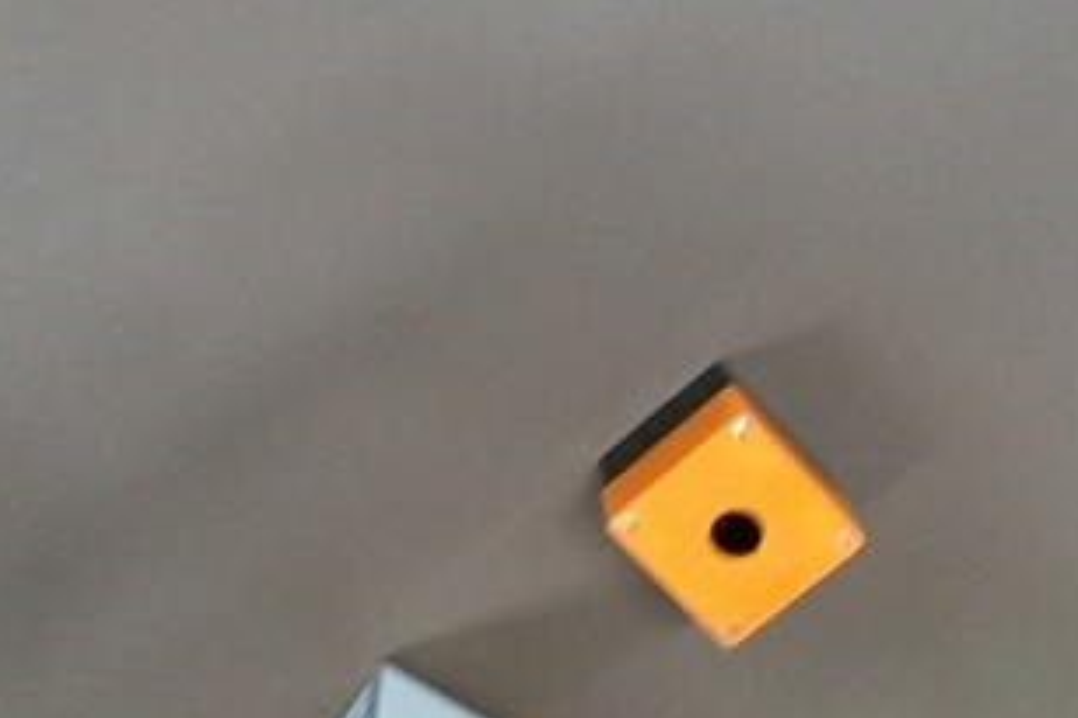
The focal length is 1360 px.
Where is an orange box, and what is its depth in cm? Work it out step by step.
Pixel: (715, 506)
Endpoints: (644, 422), (796, 600)
Size in pixels = sqrt((796 - 644)^2 + (600 - 422)^2) = 234 px
Real size: about 9.9 cm
Depth = focal length * real size / size in pixels = 1360 * 9.9 / 234 = 57.5 cm
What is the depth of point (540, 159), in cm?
56.0
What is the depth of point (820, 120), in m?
0.555
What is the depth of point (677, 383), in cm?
58.6
